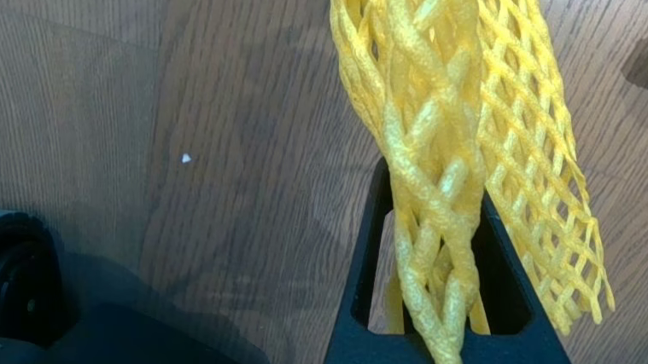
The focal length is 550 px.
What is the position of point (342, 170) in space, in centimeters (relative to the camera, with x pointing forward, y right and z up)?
(44.6, 1.6, 1.0)

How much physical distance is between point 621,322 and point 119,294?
1.547 feet

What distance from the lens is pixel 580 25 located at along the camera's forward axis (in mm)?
369

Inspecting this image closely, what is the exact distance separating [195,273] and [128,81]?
7.18 inches

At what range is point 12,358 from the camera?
13.56 inches

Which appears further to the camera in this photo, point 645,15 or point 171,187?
point 171,187

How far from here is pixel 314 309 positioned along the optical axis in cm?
51.6

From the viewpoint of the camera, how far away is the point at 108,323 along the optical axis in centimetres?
50.4

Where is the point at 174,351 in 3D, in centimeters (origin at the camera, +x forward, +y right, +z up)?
(51.4, -13.5, -15.5)

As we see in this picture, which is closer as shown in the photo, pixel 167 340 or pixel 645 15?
pixel 645 15

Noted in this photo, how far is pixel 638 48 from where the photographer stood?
369 mm

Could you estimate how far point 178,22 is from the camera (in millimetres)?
411

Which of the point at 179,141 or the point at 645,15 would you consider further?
the point at 179,141

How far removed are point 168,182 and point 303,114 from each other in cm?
13.3

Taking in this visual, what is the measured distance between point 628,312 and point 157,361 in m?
0.422

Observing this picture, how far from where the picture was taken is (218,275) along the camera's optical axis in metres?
0.512

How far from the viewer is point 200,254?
1.654 ft
